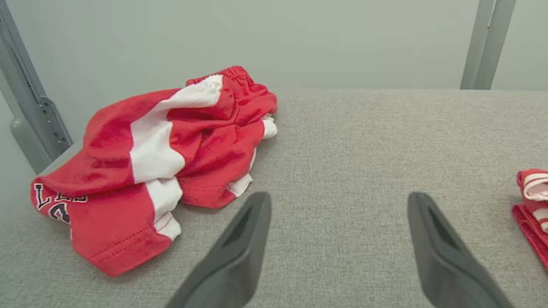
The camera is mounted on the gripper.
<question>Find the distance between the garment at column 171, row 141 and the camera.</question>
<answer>0.269 m</answer>
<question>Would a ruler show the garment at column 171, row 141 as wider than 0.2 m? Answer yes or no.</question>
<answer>no</answer>
